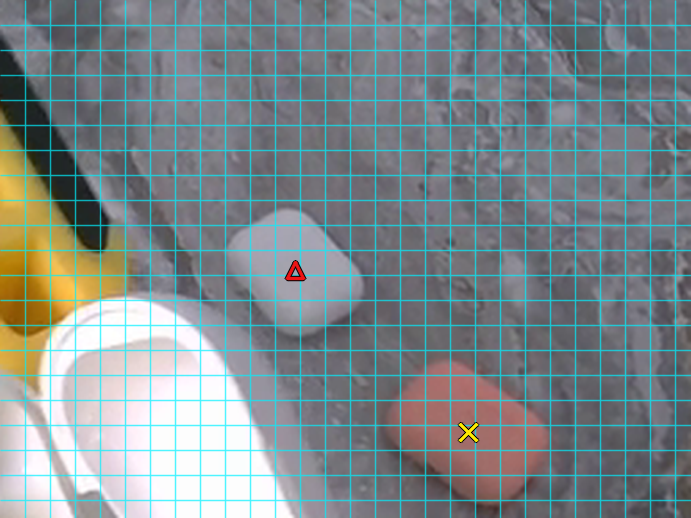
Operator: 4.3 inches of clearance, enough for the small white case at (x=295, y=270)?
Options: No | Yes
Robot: Yes
